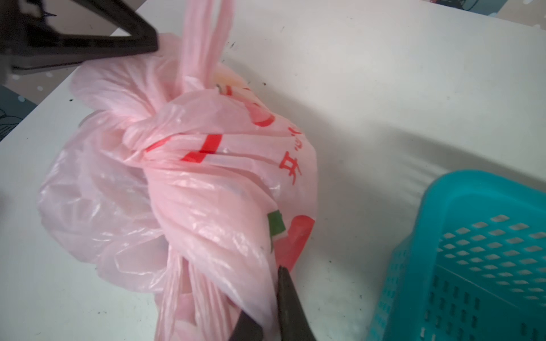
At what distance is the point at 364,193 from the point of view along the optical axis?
223mm

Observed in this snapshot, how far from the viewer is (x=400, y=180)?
0.739ft

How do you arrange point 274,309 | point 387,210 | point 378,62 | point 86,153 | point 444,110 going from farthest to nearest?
point 378,62, point 444,110, point 387,210, point 86,153, point 274,309

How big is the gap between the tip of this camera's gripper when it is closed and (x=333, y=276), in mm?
134

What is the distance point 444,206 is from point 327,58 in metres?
0.256

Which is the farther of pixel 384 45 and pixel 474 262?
pixel 384 45

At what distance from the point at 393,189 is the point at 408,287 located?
0.468 feet

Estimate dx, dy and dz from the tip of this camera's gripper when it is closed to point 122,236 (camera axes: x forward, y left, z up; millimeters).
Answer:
(11, 81, 15)

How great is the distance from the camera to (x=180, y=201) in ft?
0.272

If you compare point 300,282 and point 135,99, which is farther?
point 300,282

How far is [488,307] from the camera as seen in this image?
0.580ft

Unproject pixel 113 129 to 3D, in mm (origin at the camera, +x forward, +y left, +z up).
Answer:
(109, 90, 20)

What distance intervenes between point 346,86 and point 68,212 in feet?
1.003

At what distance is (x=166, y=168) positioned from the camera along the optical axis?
0.087 meters

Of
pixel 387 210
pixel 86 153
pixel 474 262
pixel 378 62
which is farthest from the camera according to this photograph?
pixel 378 62

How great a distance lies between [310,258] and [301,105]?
0.185 meters

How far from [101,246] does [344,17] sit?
0.416 m

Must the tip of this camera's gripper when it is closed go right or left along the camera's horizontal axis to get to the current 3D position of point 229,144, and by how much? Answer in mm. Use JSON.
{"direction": "left", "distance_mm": 21}

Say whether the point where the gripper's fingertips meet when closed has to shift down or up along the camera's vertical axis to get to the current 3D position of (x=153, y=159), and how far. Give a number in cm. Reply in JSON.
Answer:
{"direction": "up", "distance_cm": 5.4}

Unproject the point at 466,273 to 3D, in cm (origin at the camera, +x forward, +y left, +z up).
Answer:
(18.1, -18.4, -9.4)

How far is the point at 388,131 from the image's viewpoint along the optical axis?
9.72 inches

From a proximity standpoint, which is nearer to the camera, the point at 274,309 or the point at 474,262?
the point at 274,309

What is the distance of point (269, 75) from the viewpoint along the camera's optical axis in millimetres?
294

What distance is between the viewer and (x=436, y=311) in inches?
7.03

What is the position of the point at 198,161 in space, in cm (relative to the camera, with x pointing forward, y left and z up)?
(8.9, 3.4, 0.3)

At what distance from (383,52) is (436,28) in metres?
0.099

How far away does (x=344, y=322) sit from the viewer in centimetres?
18.5
